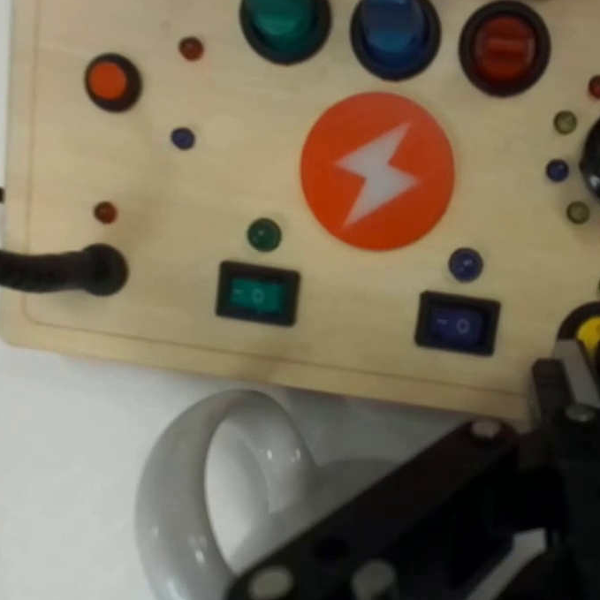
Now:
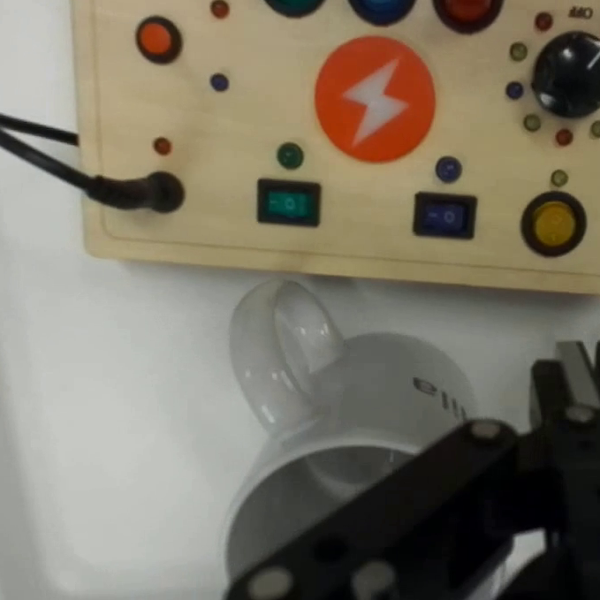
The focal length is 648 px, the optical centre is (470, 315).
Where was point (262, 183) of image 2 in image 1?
[225, 267]
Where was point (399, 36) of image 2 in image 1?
[413, 95]
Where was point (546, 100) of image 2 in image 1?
[597, 185]
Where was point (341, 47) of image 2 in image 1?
[339, 103]
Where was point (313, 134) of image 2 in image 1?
[295, 210]
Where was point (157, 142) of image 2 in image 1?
[99, 208]
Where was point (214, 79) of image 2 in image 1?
[176, 134]
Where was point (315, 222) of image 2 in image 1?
[289, 320]
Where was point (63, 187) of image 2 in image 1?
out of view
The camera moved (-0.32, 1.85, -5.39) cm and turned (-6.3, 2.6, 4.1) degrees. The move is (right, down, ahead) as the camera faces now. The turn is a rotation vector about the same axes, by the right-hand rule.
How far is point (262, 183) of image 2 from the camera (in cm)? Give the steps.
Match in image 1: (225, 267)
Lens distortion: small
Without the rotation = (225, 267) rotated by (6.3, -2.6, -4.1) degrees = (182, 212)
Parallax in x = 182 - 262 = -80 px
Pixels from centre = 182 - 470 = -288 px
Depth = (focal length * move right - pixels from centre * move ahead) / parallax = (648 * (-0.32) - (-288) * (-5.39)) / (-80) = (-207.36 - 1552.32) / (-80) = -1759.68 / (-80) = 22.0 cm
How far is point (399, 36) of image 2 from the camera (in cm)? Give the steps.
Match in image 1: (413, 95)
Lens distortion: small
Without the rotation = (413, 95) rotated by (6.3, -2.6, -4.1) degrees = (361, 17)
Parallax in x = 361 - 399 = -38 px
Pixels from centre = 361 - 470 = -109 px
Depth = (focal length * move right - pixels from centre * move ahead) / parallax = (648 * (-0.32) - (-109) * (-5.39)) / (-38) = (-207.36 - 587.51) / (-38) = -794.87 / (-38) = 20.9 cm
